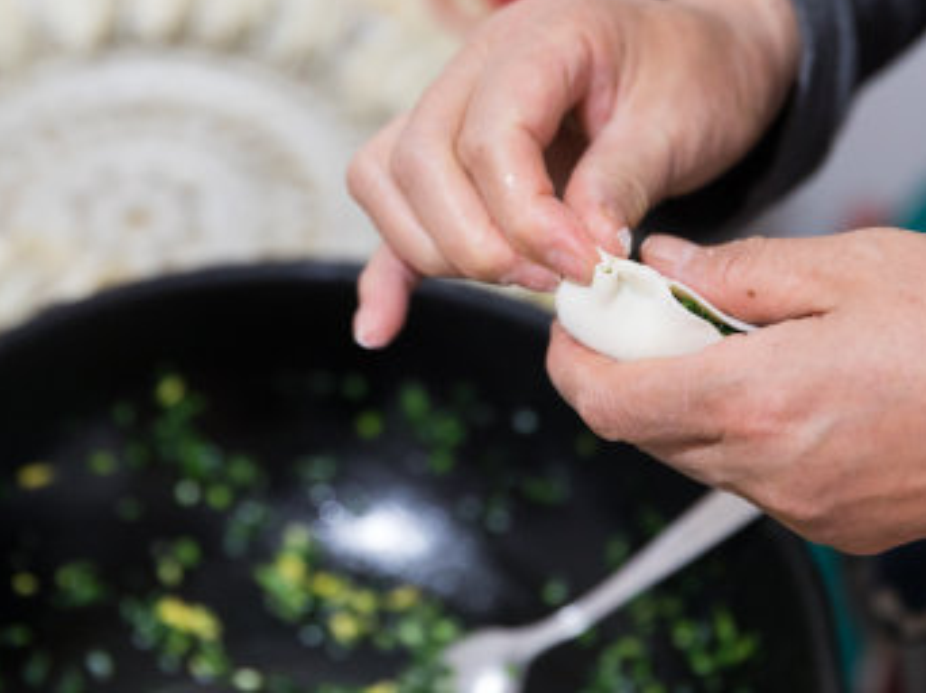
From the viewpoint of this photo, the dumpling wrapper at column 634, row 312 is 0.98 metres away.
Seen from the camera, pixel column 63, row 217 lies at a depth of 1.40 metres.
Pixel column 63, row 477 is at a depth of 1.23 metres.
